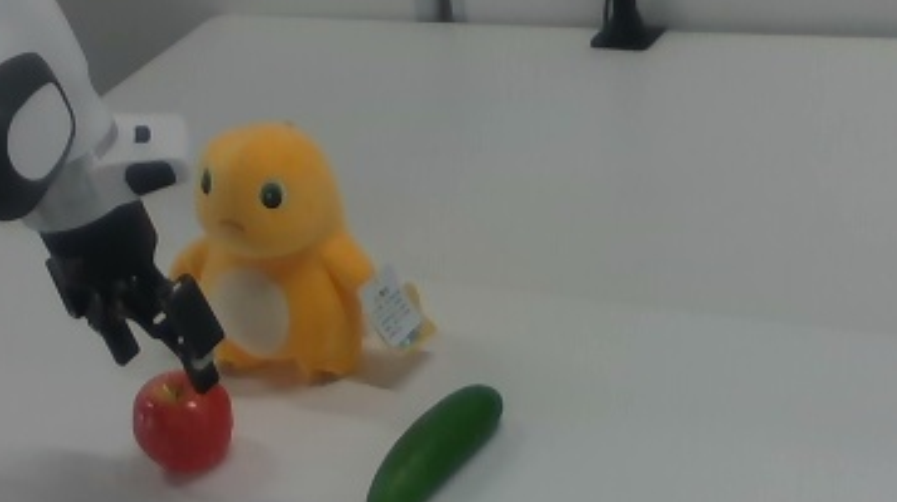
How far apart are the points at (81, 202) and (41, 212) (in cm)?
2.8
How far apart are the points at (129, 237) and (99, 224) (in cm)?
2.4
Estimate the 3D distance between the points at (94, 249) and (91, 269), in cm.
1.7
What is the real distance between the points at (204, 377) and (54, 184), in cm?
19.3
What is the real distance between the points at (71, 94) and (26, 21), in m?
0.059
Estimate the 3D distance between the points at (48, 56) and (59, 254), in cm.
15.4
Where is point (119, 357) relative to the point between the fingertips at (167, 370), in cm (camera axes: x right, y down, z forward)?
-4.0, -1.0, 1.7
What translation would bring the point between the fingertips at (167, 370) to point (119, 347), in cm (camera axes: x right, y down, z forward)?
-4.0, -1.7, 1.5
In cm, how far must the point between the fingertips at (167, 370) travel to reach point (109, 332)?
5.4
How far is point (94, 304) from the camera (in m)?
1.134
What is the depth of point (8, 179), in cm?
91.4
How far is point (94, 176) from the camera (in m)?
1.018
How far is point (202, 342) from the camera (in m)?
1.096
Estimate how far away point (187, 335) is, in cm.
108.4
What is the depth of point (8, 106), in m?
0.910
